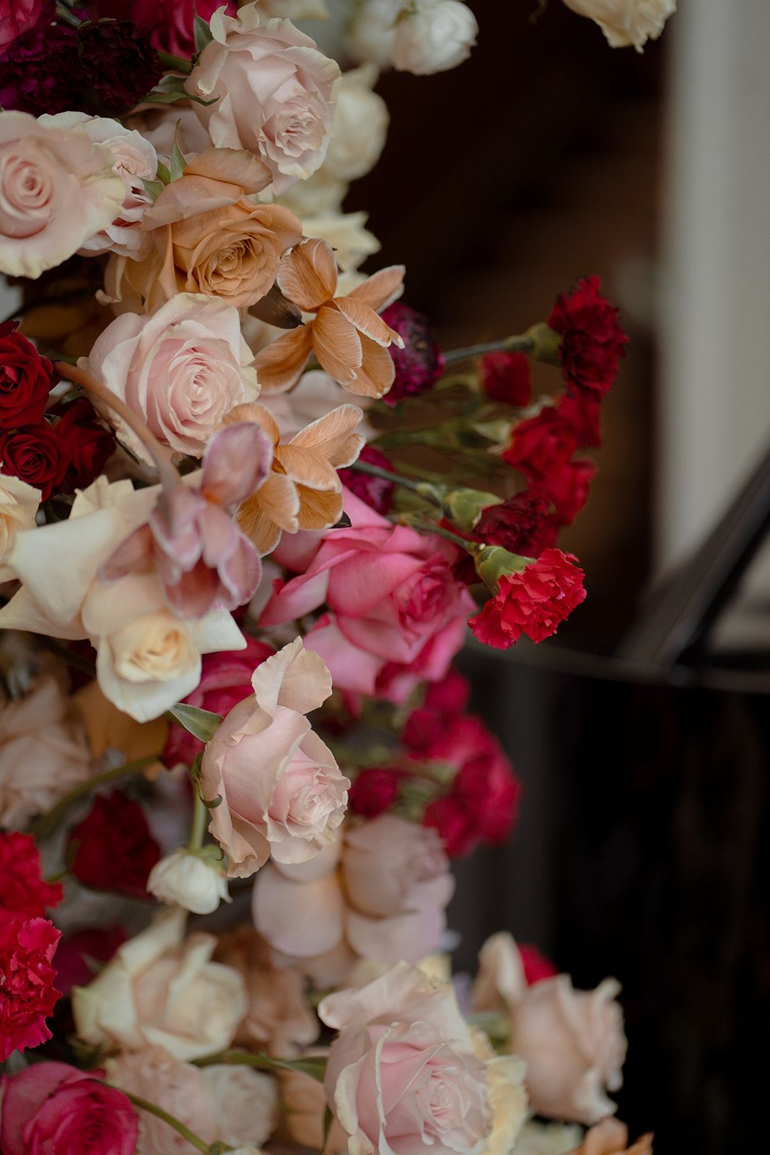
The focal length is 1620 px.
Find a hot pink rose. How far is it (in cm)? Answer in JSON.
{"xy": [375, 603], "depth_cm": 68.7}
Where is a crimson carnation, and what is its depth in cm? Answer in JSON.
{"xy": [588, 338], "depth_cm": 72.9}
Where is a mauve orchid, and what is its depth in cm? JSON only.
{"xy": [202, 530], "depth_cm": 51.5}
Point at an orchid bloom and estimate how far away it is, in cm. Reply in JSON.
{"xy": [333, 325], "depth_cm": 64.1}
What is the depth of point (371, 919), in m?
0.826
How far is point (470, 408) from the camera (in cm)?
82.3
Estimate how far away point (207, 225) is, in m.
0.605
